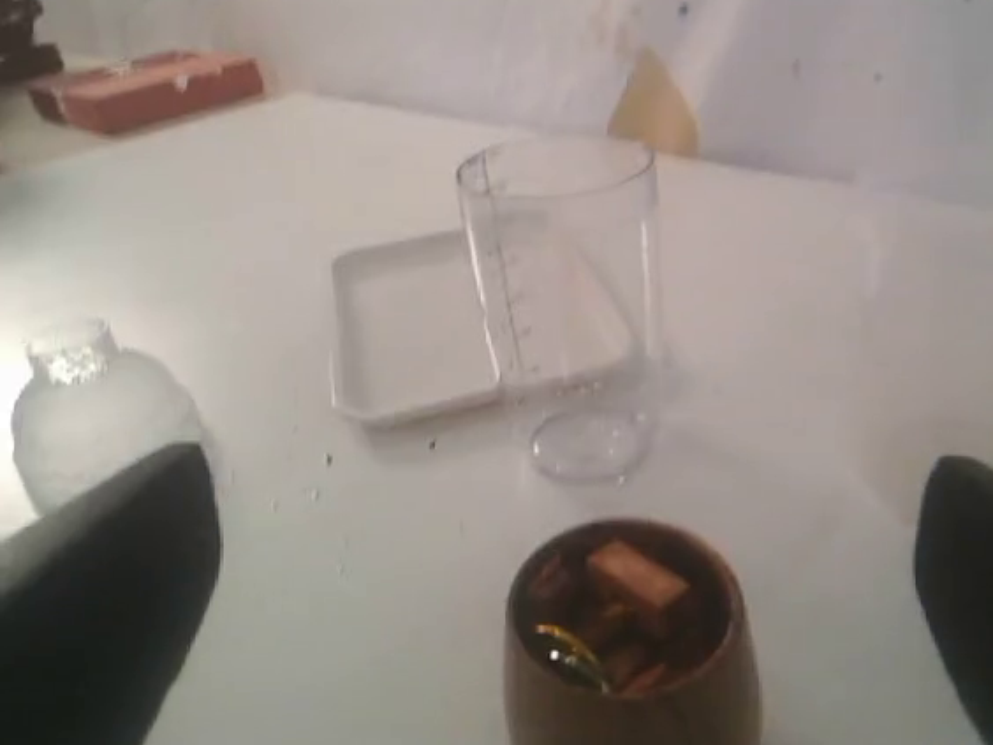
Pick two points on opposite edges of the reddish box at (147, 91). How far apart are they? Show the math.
Actual size ≈ 31.8 cm
Endpoints: (40, 114), (259, 69)
Apparent size = √((259 − 40)² + (114 − 69)²) = 224 px
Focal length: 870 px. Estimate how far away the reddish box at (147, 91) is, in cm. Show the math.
Depth = focal length × actual size / apparent size = 870 × 31.8 / 224 = 123.5 cm
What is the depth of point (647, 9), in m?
0.806
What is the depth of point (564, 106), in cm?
91.1
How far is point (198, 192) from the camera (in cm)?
94.9
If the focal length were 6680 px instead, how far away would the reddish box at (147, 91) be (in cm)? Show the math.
Depth = focal length × actual size / apparent size = 6680 × 31.8 / 224 = 948.3 cm
